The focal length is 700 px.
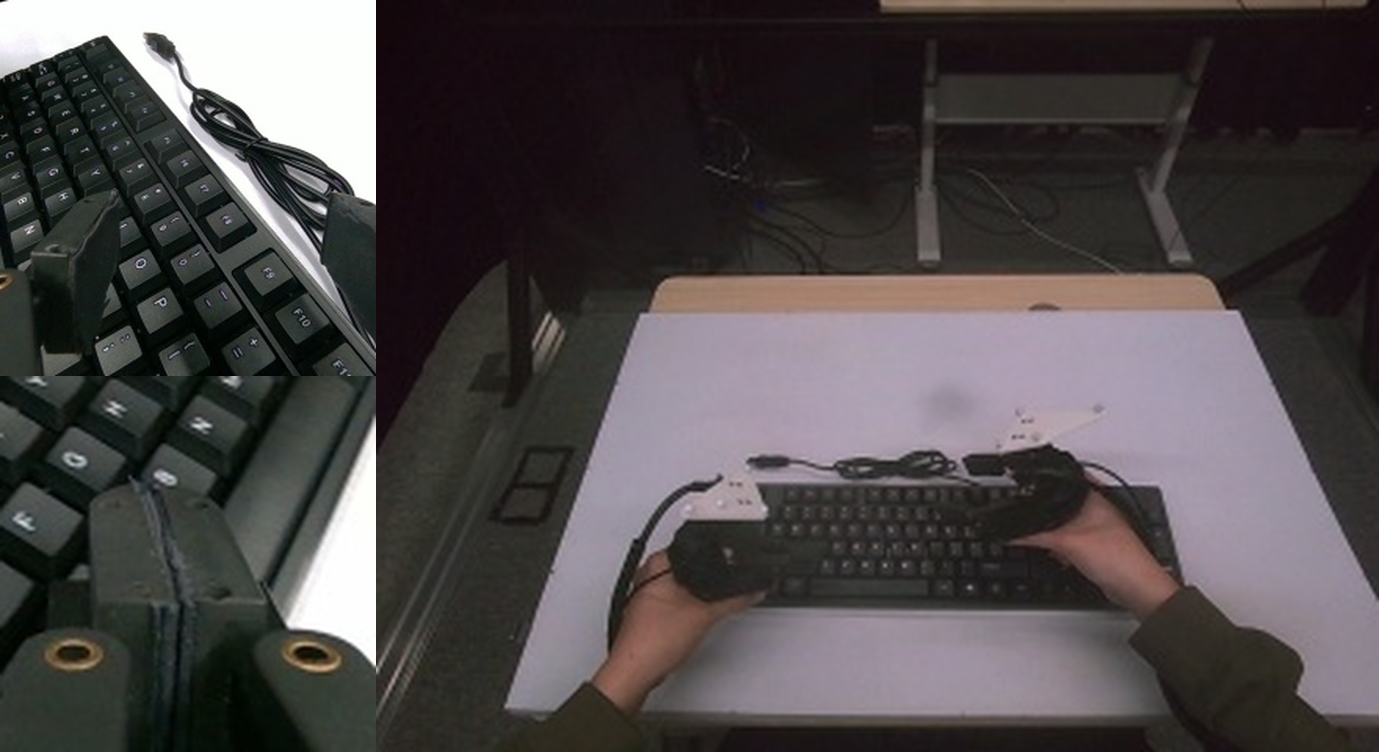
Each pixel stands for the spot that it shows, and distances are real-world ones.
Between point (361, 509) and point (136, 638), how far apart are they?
0.436 feet

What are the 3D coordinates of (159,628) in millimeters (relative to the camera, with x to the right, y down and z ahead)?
(-3, 7, 73)

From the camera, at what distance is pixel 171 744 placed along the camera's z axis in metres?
0.079

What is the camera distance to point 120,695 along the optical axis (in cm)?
6.2

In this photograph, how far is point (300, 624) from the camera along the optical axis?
6.71 inches

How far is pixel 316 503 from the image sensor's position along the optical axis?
172 mm

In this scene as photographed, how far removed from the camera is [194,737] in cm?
7.8

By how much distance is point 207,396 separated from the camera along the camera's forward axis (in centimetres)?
17.2

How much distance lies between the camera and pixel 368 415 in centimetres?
19.3

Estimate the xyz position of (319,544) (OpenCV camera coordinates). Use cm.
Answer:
(3.0, -0.5, 16.7)

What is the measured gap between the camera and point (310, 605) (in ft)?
0.570

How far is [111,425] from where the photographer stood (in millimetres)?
159

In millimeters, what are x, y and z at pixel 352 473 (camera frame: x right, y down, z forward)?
(44, -25, 200)
